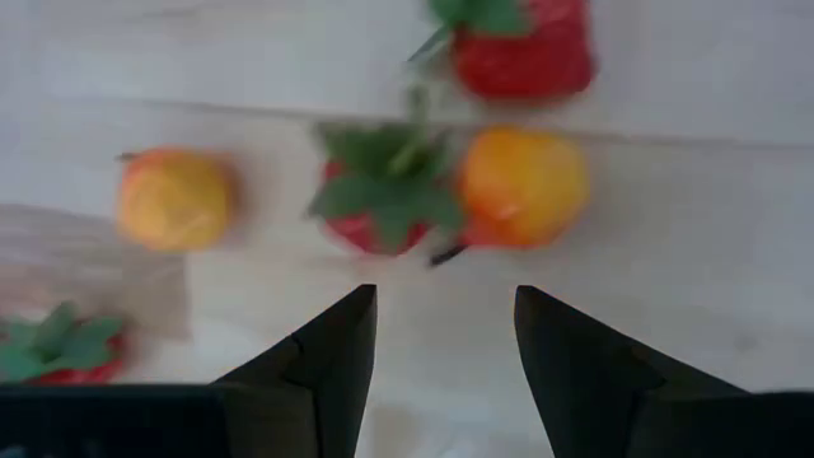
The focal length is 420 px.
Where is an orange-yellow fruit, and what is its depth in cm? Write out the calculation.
Pixel: (176, 192)
Edge pixels: (175, 148), (175, 249)
Size in the image = 249 - 148 = 101 px
Real size ≈ 3.0 cm
Distance from the camera = focal length * real size / size in the image = 420 * 3.0 / 101 = 12.5 cm
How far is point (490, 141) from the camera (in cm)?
9.2
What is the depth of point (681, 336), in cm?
11.2
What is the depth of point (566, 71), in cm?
8.8
